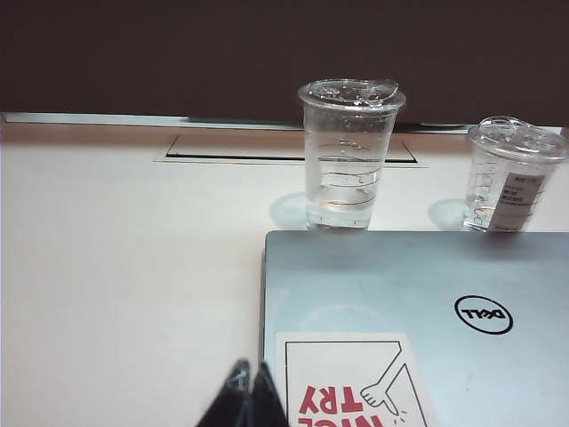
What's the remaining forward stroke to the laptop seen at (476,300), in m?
approximately 0.180m
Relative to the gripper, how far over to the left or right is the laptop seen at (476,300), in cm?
right by 15.1cm
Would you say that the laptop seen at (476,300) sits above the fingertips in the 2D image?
yes
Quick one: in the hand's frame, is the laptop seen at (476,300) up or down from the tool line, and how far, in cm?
down by 13.1cm
